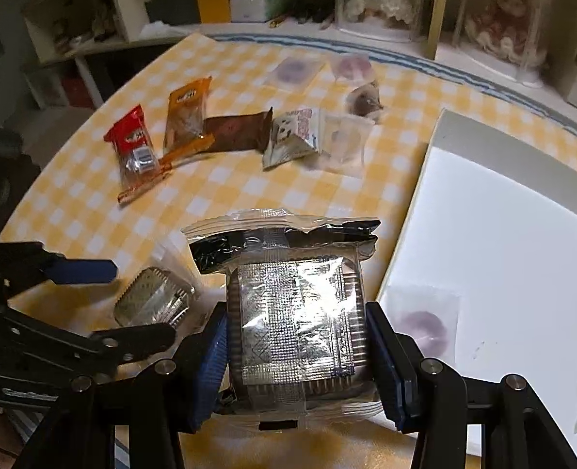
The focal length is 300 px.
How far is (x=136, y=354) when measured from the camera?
137 millimetres

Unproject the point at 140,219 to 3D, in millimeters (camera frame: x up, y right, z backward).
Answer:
(13, -134, -248)

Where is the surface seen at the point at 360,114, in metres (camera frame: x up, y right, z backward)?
(0.125, 0.075, -0.288)

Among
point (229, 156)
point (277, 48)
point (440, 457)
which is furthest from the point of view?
point (277, 48)

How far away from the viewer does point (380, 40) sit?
39.4 centimetres

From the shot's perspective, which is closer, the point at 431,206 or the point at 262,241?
the point at 262,241

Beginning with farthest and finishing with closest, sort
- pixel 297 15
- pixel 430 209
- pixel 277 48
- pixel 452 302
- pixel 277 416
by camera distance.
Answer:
pixel 297 15 → pixel 277 48 → pixel 430 209 → pixel 452 302 → pixel 277 416

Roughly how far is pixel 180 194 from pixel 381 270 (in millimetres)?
185

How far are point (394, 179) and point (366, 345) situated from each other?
0.617 feet

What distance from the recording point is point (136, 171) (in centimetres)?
25.1

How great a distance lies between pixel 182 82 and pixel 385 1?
0.343m

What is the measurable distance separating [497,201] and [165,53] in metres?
0.491

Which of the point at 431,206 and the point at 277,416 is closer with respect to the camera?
the point at 277,416

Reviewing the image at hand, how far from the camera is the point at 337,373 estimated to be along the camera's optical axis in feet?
0.299

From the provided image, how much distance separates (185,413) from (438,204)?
0.242 metres

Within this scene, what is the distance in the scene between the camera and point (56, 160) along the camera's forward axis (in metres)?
0.293

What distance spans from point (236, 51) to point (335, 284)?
417 mm

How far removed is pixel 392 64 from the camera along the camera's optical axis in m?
0.335

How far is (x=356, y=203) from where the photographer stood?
0.241 meters

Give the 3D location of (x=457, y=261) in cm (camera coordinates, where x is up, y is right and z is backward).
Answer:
(-2.1, 13.3, -20.8)

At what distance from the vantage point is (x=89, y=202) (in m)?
0.261

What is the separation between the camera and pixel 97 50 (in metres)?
0.599

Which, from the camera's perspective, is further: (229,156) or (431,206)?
(229,156)
